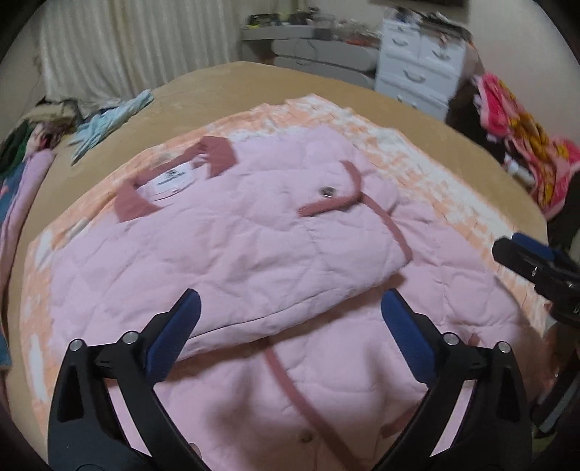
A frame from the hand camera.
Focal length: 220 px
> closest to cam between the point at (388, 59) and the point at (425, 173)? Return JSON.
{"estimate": "point at (425, 173)"}
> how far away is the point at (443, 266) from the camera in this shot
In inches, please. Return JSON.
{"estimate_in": 8.3}
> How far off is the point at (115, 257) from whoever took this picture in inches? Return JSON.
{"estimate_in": 7.5}
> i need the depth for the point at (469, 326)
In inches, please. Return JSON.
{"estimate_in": 6.4}
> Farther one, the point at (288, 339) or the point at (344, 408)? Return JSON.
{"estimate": "point at (288, 339)"}
